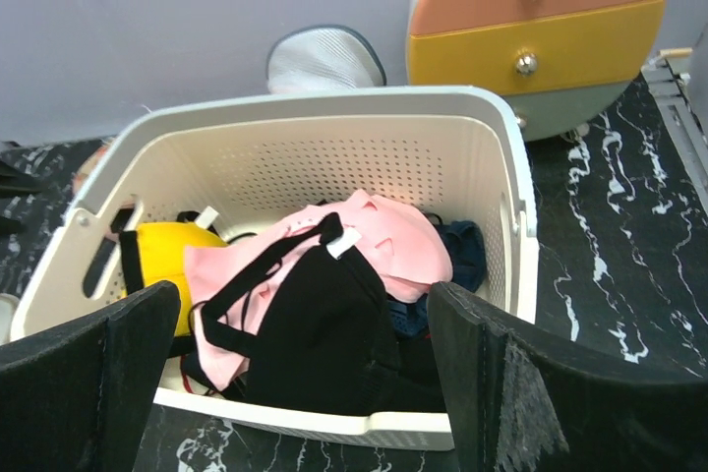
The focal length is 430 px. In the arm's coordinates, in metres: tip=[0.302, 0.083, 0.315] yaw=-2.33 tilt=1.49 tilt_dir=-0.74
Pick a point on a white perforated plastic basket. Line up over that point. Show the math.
White perforated plastic basket: at (253, 156)
Going straight down, the gripper lands at: (372, 399)
Error right in the image ≈ -0.109 m
Error up in the image ≈ 0.262 m
Image right, in the arm's axes = (cos(yaw), sin(yaw)) = (cos(-2.33), sin(-2.33)) = (-0.688, -0.725)
Image up, in the arm's axes = (-sin(yaw), cos(yaw)) = (0.725, -0.688)
Move = error right · image right + error up · image up = -0.109 · (-0.688, -0.725) + 0.262 · (0.725, -0.688) = (0.265, -0.101) m
New position = tip + move = (0.302, 0.083) + (0.265, -0.101) = (0.567, -0.018) m
Distance to move = √(0.265² + (-0.101)²) = 0.284 m
Lined up already (within 0.02 m)? 0.284 ≥ 0.02, so no
